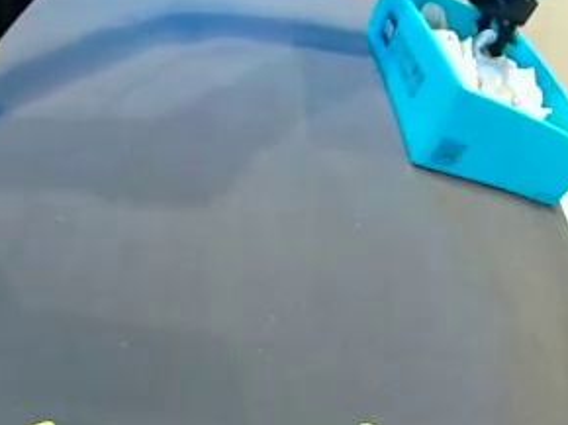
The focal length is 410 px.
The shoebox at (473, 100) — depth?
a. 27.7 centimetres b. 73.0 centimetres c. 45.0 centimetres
c.
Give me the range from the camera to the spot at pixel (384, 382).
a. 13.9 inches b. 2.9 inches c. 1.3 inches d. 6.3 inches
a.
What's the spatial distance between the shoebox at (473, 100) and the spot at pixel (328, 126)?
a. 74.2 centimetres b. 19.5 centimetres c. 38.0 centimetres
b.
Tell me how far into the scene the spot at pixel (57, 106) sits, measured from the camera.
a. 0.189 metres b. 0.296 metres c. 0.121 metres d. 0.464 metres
d.
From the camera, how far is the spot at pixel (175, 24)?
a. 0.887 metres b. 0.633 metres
b.
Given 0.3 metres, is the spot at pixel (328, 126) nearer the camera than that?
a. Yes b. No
b.
